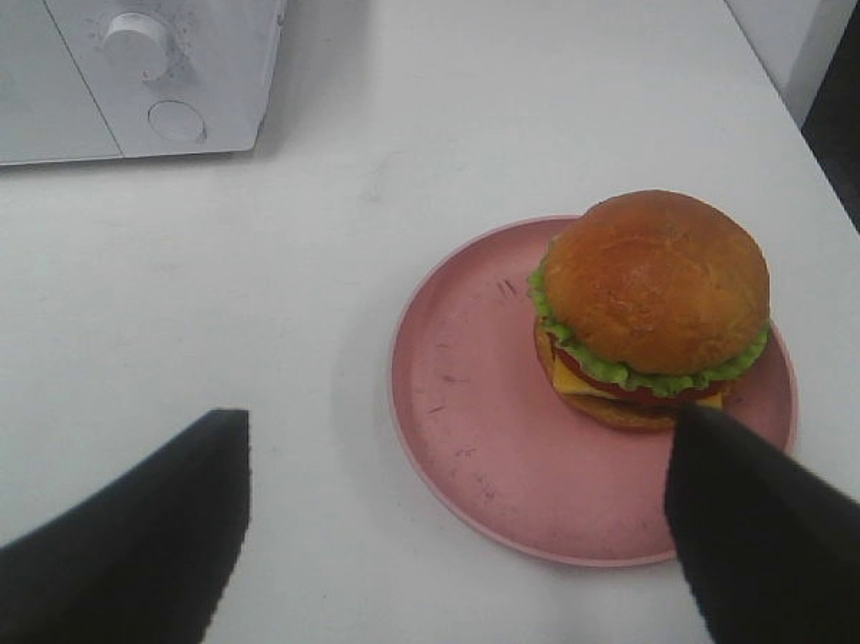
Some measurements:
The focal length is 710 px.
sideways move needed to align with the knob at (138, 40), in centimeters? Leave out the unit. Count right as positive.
-18.2
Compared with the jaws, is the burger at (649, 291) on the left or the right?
right
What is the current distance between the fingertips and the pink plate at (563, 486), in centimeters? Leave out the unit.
25.2
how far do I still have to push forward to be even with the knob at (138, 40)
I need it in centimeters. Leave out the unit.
35.0
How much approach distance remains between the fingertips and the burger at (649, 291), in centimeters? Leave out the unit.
19.2
